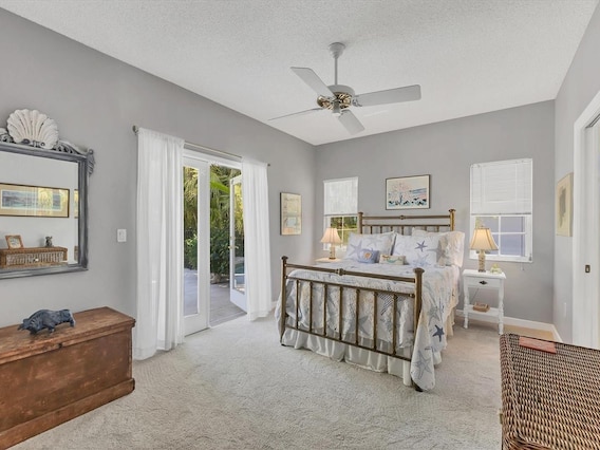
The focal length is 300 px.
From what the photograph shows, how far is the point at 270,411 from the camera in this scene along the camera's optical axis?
2138 millimetres

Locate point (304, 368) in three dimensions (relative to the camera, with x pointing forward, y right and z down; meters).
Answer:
(2.74, 0.05, 1.30)

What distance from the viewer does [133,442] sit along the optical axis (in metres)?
1.86

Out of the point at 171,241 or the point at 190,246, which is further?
the point at 190,246

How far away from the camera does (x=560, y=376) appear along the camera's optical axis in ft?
3.43

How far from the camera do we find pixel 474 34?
2373mm

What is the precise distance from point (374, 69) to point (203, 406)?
324 centimetres

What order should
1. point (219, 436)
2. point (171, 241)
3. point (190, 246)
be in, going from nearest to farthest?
1. point (219, 436)
2. point (171, 241)
3. point (190, 246)

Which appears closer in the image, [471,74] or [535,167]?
[471,74]

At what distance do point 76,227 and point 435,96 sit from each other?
393cm

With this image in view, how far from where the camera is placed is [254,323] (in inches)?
158

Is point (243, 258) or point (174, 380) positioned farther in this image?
point (243, 258)

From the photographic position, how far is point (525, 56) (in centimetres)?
268

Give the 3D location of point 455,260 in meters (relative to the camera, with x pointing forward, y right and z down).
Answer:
(3.77, 1.97, 0.45)

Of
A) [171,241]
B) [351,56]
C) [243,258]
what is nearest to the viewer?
[351,56]

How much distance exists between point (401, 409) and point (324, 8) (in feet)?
9.48

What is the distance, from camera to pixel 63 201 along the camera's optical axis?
2511mm

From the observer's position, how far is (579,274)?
8.37ft

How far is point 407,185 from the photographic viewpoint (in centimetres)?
468

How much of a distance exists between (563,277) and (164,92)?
4.63 metres

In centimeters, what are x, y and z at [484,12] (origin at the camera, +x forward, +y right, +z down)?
(214, 132, -152)

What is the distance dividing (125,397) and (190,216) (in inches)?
84.0

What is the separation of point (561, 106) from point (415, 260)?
7.53ft
